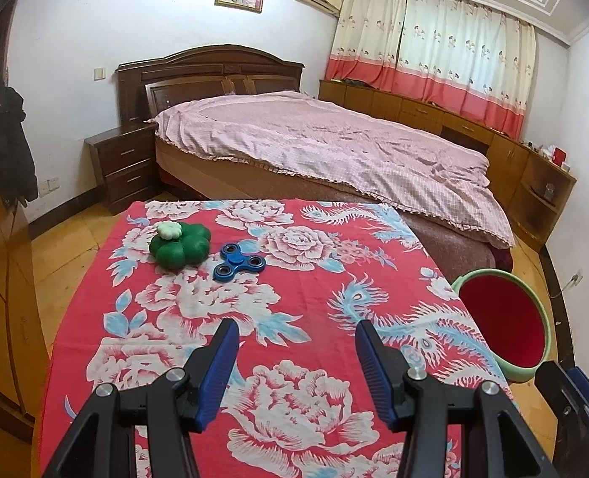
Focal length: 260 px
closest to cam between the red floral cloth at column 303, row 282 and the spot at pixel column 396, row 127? red floral cloth at column 303, row 282
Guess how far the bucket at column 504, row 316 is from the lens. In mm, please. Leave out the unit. 410
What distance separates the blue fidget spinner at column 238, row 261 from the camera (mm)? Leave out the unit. 342
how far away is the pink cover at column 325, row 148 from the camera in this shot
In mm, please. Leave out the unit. 1004
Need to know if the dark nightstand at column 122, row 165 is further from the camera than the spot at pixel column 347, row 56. No.
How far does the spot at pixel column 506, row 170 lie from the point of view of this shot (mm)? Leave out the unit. 1968
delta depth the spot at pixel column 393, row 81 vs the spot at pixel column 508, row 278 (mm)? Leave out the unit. 2278
